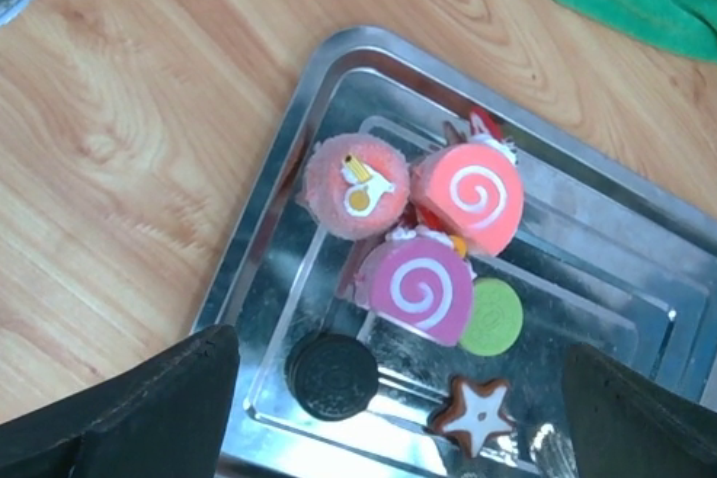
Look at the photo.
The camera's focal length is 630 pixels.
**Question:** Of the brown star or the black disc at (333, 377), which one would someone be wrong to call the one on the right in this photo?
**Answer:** the black disc

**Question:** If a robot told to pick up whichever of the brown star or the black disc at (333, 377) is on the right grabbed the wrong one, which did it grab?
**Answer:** the black disc

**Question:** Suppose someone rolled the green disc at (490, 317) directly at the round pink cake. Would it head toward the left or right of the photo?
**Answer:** left

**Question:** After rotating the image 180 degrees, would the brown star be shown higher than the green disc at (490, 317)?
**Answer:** yes

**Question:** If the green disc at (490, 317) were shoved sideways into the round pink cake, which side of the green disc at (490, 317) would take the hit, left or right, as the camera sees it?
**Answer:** left

